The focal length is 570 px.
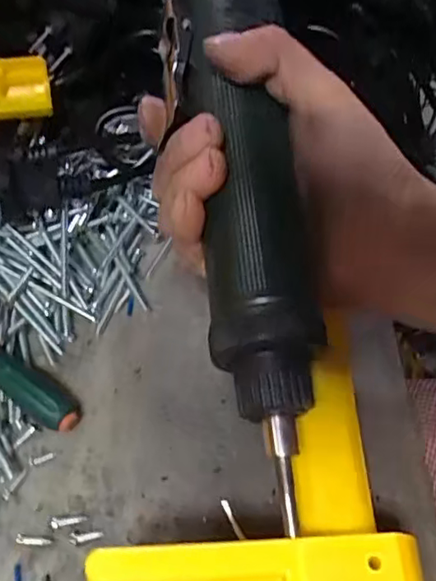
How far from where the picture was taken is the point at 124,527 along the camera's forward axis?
239 mm

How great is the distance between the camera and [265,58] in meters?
0.212

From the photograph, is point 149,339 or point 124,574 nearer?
point 124,574

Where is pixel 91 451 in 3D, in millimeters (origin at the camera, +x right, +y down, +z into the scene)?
(-58, 74, 260)

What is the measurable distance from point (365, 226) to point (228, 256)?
0.195 feet

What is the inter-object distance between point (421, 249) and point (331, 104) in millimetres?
66

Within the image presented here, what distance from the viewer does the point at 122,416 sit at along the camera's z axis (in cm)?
27.0

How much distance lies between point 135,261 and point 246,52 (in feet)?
0.463

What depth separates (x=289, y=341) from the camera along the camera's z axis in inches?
7.63

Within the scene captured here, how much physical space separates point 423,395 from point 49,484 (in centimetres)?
32.0

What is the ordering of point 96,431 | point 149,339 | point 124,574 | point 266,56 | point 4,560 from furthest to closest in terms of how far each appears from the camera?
point 149,339
point 96,431
point 4,560
point 266,56
point 124,574

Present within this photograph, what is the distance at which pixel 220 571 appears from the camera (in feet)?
0.578

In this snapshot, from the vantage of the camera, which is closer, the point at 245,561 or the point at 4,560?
the point at 245,561

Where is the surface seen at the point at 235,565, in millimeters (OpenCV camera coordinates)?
(6, 89, 177)

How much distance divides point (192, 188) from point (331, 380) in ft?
0.292

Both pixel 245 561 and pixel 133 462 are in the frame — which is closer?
pixel 245 561

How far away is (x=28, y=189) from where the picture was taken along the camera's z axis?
0.982 feet

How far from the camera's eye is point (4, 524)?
244 mm

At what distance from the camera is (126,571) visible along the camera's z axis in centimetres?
17.5

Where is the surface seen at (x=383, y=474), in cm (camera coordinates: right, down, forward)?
(7.4, 8.2, 24.5)

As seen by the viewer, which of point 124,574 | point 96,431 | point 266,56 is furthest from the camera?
point 96,431

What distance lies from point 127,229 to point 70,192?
0.038 metres

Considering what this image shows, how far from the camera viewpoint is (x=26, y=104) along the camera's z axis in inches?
12.11
